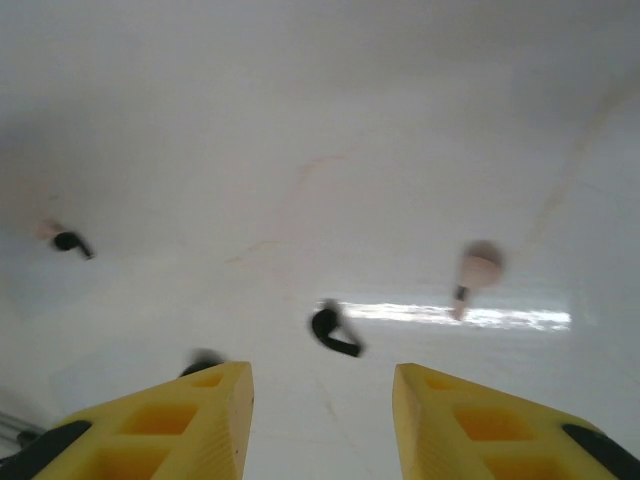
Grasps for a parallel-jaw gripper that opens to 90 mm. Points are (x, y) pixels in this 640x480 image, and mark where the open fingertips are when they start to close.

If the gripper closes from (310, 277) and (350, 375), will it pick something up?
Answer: No

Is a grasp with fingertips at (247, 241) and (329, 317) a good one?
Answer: No

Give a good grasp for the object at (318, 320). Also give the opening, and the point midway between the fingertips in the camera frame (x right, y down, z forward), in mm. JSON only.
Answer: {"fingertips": [[309, 354], [364, 303]], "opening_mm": 53, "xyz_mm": [10, 50, 212]}

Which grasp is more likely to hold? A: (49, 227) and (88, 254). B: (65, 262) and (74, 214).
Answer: B

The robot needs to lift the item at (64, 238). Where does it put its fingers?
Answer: [[55, 220], [85, 262]]

